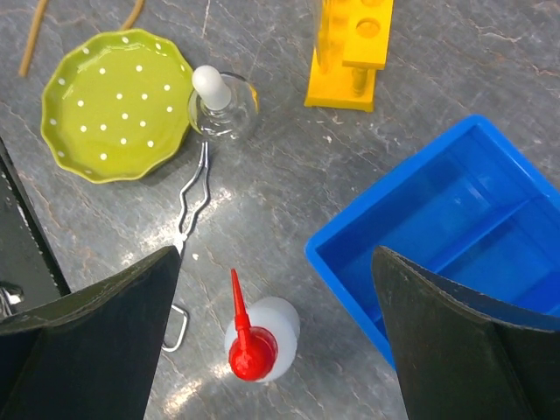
To be level with the red-capped squeeze bottle at column 262, row 338, the gripper must still advance 0.6 centimetres.
Taken left-right from the claw, the red-capped squeeze bottle at column 262, row 338 is located 1.0 centimetres left.
